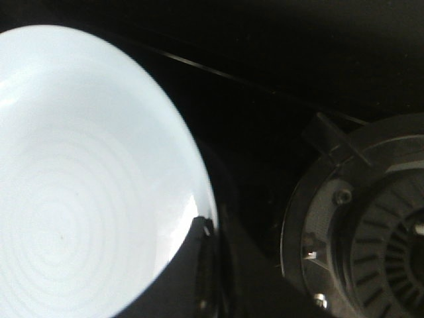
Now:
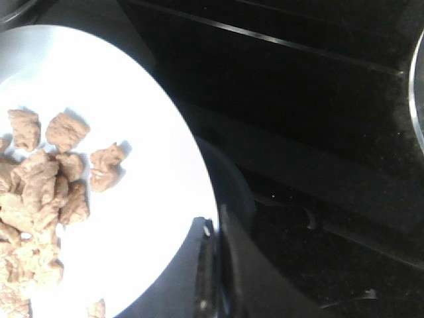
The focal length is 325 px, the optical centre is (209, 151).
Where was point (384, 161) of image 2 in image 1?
hidden
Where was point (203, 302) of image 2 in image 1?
on the gripper
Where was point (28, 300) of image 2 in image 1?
out of view
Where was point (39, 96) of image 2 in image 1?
out of view
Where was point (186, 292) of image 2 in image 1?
on the gripper
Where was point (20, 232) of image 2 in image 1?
out of view
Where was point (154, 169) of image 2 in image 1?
out of view
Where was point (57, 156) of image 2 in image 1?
out of view
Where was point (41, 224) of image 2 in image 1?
out of view
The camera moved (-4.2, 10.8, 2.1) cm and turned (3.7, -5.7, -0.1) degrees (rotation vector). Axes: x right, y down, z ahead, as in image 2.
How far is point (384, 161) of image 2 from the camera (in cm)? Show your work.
Same point in image 1: hidden, so can't triangulate
Estimated depth ≈ 18.1 cm
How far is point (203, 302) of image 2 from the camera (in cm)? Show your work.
Same point in image 1: it moves with the camera, so can't triangulate
Estimated depth ≈ 6.6 cm
